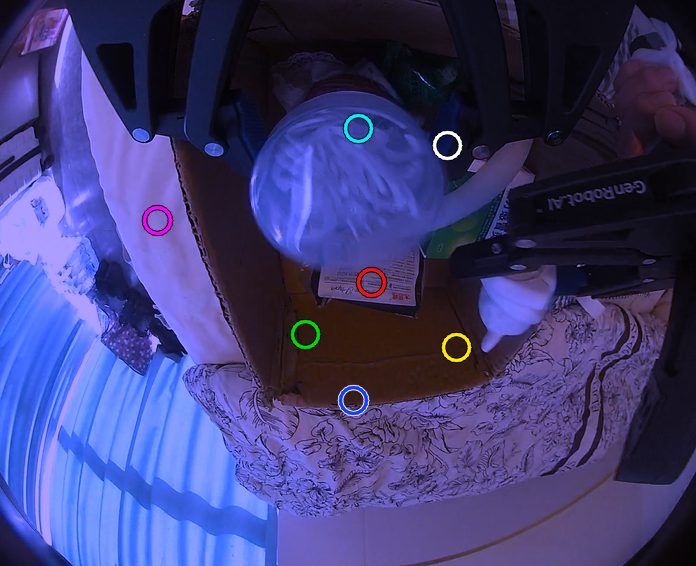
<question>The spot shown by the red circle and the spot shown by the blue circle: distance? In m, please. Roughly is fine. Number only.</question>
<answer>0.11</answer>
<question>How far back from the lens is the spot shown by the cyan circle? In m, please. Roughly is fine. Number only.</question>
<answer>0.07</answer>
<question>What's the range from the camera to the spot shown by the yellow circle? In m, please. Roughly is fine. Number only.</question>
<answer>0.26</answer>
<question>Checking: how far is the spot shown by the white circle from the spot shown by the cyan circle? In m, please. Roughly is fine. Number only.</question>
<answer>0.03</answer>
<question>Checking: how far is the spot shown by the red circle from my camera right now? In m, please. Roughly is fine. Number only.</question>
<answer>0.25</answer>
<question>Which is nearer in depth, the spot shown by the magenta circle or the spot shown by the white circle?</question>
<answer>spot shown by the white circle</answer>
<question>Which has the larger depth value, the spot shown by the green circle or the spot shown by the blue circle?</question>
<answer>spot shown by the green circle</answer>
